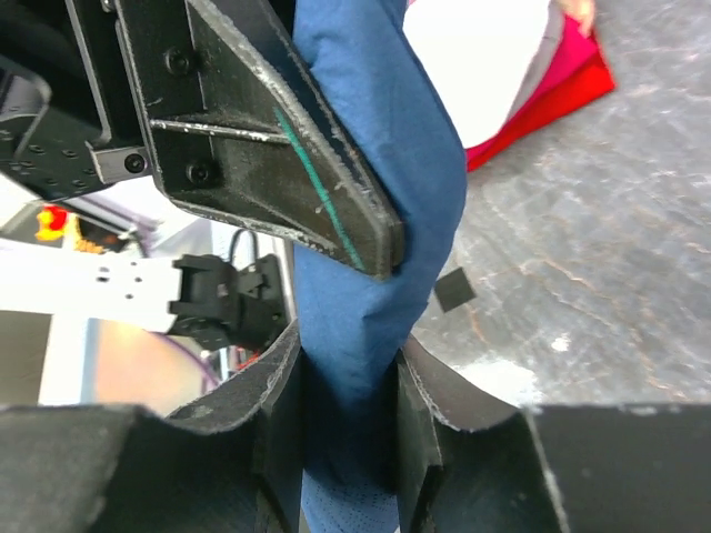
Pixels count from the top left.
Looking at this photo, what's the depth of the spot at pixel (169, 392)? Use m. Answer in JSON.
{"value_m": 0.614}

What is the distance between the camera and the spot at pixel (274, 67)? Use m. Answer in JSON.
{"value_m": 0.087}

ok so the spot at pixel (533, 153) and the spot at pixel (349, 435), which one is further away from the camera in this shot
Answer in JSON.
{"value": "spot at pixel (533, 153)"}

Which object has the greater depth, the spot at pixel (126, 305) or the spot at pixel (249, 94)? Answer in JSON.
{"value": "spot at pixel (126, 305)"}

